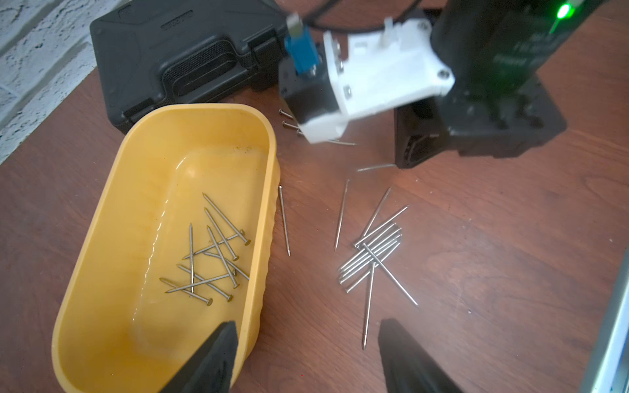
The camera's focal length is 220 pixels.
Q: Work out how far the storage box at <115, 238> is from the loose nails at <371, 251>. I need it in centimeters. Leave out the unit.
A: 24.9
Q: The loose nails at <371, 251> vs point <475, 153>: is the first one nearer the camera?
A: No
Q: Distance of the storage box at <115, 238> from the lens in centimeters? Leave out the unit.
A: 21.1
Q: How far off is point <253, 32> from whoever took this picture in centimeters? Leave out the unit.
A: 25.0
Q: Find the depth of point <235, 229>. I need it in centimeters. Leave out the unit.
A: 24.6
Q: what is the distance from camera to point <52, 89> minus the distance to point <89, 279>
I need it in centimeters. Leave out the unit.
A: 18.6
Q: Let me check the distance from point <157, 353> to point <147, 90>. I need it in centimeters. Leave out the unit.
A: 26.0
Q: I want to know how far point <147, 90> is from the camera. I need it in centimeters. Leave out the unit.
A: 24.6
